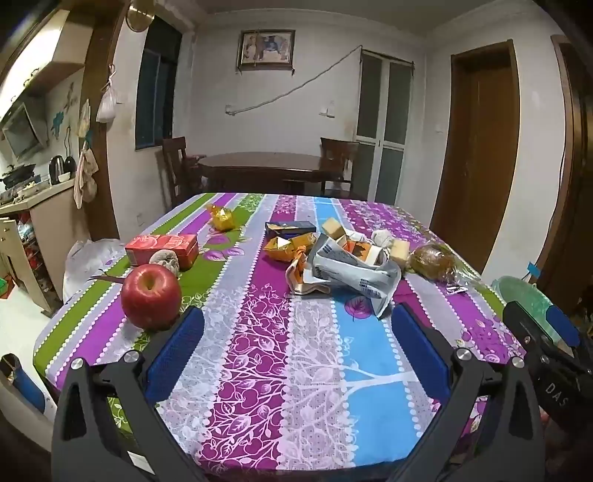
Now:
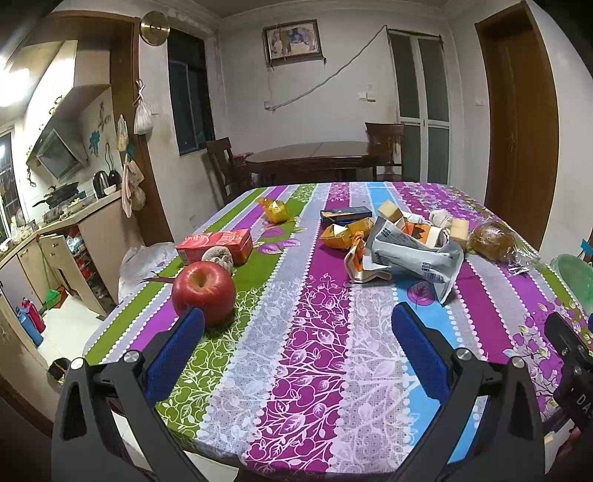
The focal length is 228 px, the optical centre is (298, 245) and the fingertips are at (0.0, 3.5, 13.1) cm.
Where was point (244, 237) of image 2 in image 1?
[191, 242]
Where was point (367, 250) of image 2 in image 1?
[308, 264]
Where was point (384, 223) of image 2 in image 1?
[326, 240]
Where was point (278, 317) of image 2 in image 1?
[221, 323]
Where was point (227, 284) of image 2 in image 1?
[174, 288]
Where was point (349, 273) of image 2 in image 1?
[289, 285]
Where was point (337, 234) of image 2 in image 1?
[280, 246]
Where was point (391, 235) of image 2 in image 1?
[332, 252]
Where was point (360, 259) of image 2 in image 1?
[301, 272]
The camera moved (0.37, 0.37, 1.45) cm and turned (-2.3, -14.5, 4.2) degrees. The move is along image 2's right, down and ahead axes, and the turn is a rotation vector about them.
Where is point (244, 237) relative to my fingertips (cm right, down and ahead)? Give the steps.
Match in image 1: (191, 242)
Lens distortion: too large to triangulate
Estimated depth ~ 37.4 cm
Right of the camera = (x - centre x) * depth / focal length = (244 - 298) * 37.4 / 228 = -8.9 cm
Down from the camera = (y - centre y) * depth / focal length = (237 - 245) * 37.4 / 228 = -1.3 cm
From the fingertips = (right, down, depth) - fingertips = (-8.9, -1.3, 37.4) - (0.0, 3.5, 13.1) = (-8.9, -4.8, 24.3) cm
If I closed now, would that point be between the fingertips? no
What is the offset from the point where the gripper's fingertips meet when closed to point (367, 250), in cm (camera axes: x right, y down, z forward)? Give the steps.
Match in image 1: (308, 264)
Lens distortion: small
Without the rotation = (308, 264) rotated by (2.3, 14.5, -4.2) degrees = (369, 252)
Disparity in x = 369 - 367 = 2 px, too small to triangulate
Estimated depth ~ 30.0 cm
Right of the camera ~ 9.5 cm
Down from the camera ~ 0.7 cm
From the fingertips = (right, down, depth) - fingertips = (9.5, 0.7, 30.0) - (0.0, 3.5, 13.1) = (9.5, -2.8, 16.9) cm
If I closed now, would that point be between the fingertips? no
